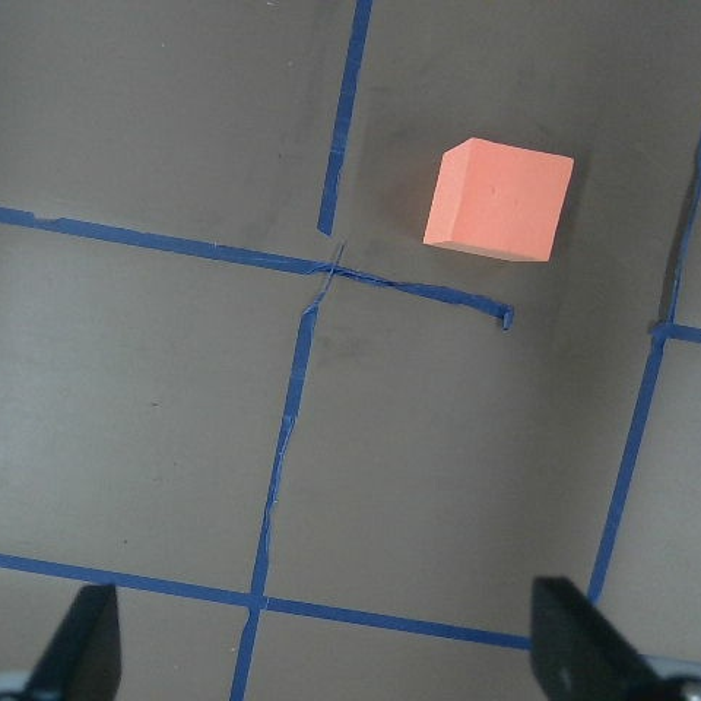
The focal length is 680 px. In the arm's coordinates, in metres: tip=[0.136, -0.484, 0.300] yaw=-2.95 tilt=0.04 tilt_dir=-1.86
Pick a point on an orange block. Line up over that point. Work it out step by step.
Orange block: at (498, 196)
Where the gripper would land: (284, 405)
Error right in the picture ≈ 0.123 m
Error up in the picture ≈ 0.129 m
Picture right, in the arm's axes = (cos(yaw), sin(yaw)) = (cos(-2.95), sin(-2.95)) = (-0.982, -0.190)
Picture up, in the arm's axes = (-sin(yaw), cos(yaw)) = (0.190, -0.982)
Move = error right × picture right + error up × picture up = 0.123 × (-0.982, -0.190) + 0.129 × (0.190, -0.982) = (-0.096, -0.150) m
Goal = tip + move = (0.136, -0.484) + (-0.096, -0.150) = (0.040, -0.634) m
Length of the move = √((-0.096)² + (-0.150)²) = 0.178 m
Lined up already (within 0.02 m)? 0.178 ≥ 0.02, so no
